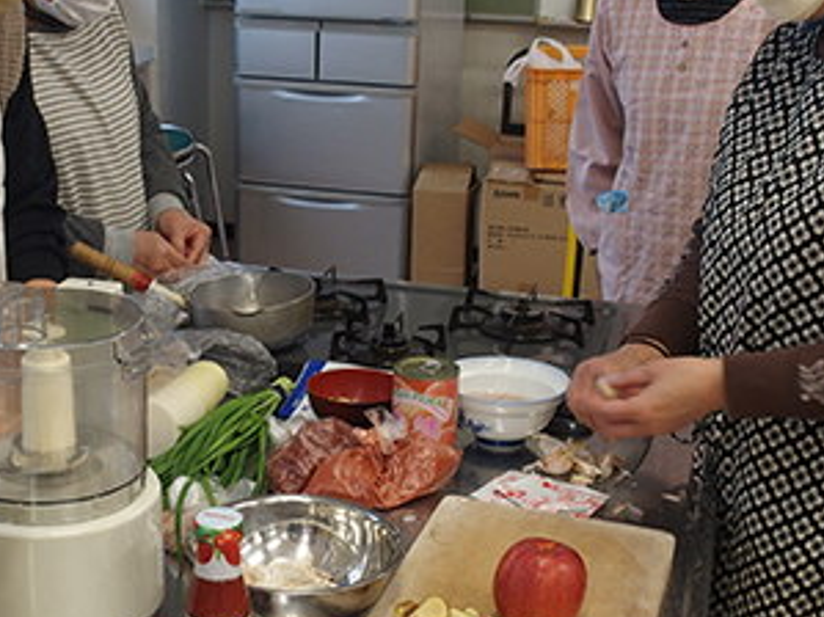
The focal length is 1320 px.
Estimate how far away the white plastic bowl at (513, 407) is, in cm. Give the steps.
Endpoints: (458, 391), (566, 391)
Physical size ≈ 14.4 cm
Size in the image = 566 − 458 = 108 px
Distance from the camera = focal length × physical size / size in the image = 1320 × 14.4 / 108 = 176.0 cm
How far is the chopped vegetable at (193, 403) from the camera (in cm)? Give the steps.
Endpoints: (147, 446), (227, 374)
Physical size ≈ 12.5 cm
Size in the image = √((227 − 147)² + (446 − 374)²) = 108 px
Distance from the camera = focal length × physical size / size in the image = 1320 × 12.5 / 108 = 152.8 cm
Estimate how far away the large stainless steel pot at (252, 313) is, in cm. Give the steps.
Endpoints: (187, 300), (314, 314)
Physical size ≈ 19.2 cm
Size in the image = √((314 − 187)² + (314 − 300)²) = 128 px
Distance from the camera = focal length × physical size / size in the image = 1320 × 19.2 / 128 = 198.0 cm
